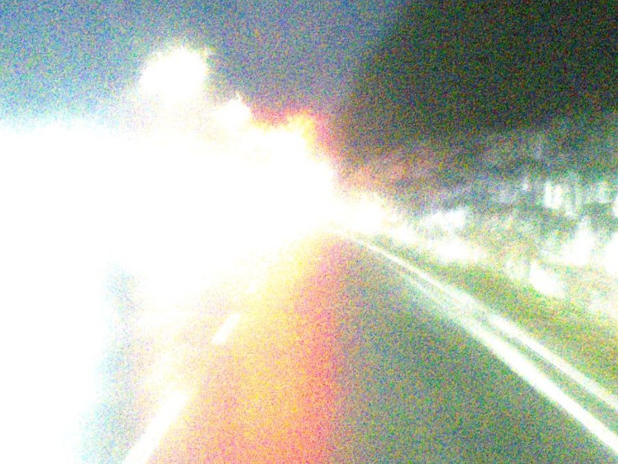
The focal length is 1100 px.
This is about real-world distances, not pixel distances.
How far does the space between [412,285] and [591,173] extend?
5450 millimetres

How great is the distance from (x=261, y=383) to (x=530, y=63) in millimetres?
23152

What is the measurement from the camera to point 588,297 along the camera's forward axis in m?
13.4

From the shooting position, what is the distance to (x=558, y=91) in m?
28.7

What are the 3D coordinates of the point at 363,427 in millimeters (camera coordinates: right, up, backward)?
(375, -1268, -7542)

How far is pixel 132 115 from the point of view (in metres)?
55.7

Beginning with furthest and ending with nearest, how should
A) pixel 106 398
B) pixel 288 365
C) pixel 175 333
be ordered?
pixel 175 333, pixel 288 365, pixel 106 398

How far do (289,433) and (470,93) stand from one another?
108 feet

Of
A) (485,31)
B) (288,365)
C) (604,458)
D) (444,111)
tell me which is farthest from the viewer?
(444,111)

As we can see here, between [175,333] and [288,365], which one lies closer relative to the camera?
[288,365]

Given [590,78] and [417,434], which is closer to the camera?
[417,434]

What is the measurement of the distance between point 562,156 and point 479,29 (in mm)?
20969

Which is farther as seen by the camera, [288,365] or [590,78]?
[590,78]

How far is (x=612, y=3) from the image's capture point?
900 inches

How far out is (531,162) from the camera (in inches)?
740

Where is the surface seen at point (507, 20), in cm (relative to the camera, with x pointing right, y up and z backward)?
(665, 671, -3645)

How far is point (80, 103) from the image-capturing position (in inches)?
2184

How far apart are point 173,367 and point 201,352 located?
1149mm

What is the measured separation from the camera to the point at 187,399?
332 inches

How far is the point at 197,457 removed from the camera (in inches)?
266

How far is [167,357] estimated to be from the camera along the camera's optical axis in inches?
415

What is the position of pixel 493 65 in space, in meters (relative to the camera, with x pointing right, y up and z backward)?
(5.94, 5.11, -35.19)

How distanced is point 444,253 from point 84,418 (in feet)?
64.8
